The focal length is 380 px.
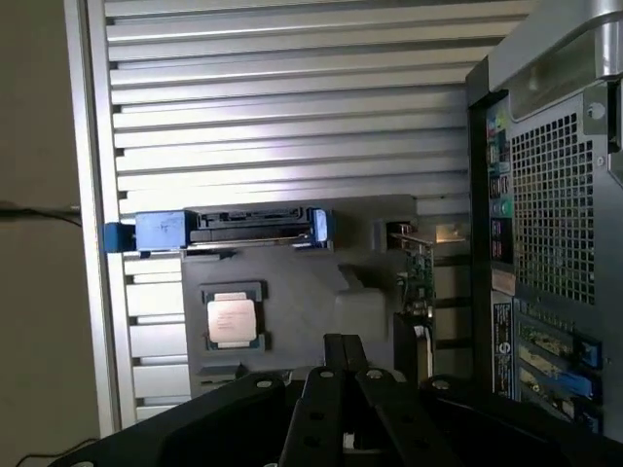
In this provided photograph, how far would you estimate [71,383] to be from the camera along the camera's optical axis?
1.19 meters

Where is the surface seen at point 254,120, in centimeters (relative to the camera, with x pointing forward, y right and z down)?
(34.8, -5.1, -10.7)

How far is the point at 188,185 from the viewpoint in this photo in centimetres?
35.1

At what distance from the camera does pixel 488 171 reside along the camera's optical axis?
12.75 inches

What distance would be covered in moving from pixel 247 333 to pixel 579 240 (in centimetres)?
25.1

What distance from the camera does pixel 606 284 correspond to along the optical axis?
0.20m

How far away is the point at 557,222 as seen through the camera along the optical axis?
0.24 meters

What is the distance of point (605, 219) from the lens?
0.20m

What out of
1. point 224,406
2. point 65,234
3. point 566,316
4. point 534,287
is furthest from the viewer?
point 65,234

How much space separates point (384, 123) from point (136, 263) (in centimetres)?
26.1

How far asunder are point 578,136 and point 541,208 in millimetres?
54

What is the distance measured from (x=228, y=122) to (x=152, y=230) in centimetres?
18.6

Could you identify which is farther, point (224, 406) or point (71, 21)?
point (71, 21)

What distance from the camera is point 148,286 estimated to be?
354mm

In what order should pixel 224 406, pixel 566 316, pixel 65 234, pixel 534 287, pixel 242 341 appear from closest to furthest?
pixel 224 406, pixel 566 316, pixel 534 287, pixel 242 341, pixel 65 234

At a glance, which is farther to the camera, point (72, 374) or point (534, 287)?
point (72, 374)

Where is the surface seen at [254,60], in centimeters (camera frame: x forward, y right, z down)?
(34.5, -5.1, -16.1)

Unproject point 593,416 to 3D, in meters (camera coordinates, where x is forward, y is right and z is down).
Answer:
(0.211, 0.157, 0.100)

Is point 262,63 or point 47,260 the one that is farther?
point 47,260

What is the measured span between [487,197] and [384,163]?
0.09m

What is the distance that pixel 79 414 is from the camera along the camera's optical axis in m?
1.19

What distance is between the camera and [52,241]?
1.18m

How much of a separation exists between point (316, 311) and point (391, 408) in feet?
0.85
